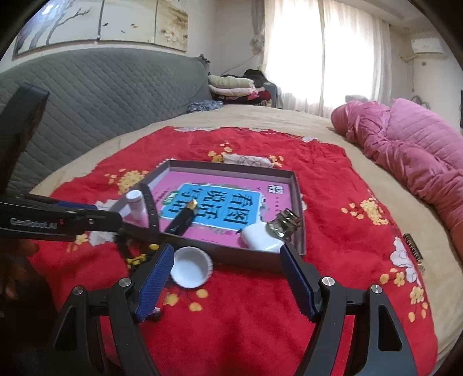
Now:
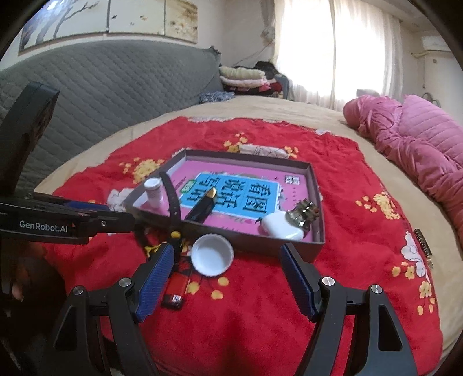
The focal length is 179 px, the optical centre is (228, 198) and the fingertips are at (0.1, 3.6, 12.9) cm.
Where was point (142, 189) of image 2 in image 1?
[124, 201]
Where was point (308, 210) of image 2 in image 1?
[288, 220]
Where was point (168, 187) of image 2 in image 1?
[148, 200]
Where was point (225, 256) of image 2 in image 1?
[203, 269]
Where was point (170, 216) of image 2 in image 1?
[150, 229]
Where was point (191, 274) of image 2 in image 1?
[170, 286]
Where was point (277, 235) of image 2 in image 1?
[257, 246]
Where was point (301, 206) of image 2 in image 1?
[282, 217]
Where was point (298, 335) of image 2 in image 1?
[278, 347]
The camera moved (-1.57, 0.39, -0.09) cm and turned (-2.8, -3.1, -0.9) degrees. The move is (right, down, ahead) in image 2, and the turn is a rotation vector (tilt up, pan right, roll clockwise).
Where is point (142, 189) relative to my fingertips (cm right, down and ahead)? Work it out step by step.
In image 1: (124, 201)
Lens distortion: too large to triangulate
Depth by eye ≈ 30.0 cm
Right of the camera ≈ -15.7 cm
Down from the camera ≈ -1.6 cm
Offset = (right, down, depth) - fingertips = (-15.7, -1.6, 30.0) - (0.1, 3.6, 12.9) = (-15.8, -5.2, 17.1) cm
Between the fingers? no
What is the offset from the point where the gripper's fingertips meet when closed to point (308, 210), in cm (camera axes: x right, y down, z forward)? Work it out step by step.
In image 1: (288, 220)
Lens distortion: too large to triangulate
Depth by eye ≈ 21.5 cm
Right of the camera ≈ 10.3 cm
Down from the camera ≈ 1.6 cm
Offset = (right, down, depth) - fingertips = (10.3, 1.6, 21.5) - (0.1, 3.6, 12.9) = (10.2, -2.0, 8.6) cm
Between the fingers? no
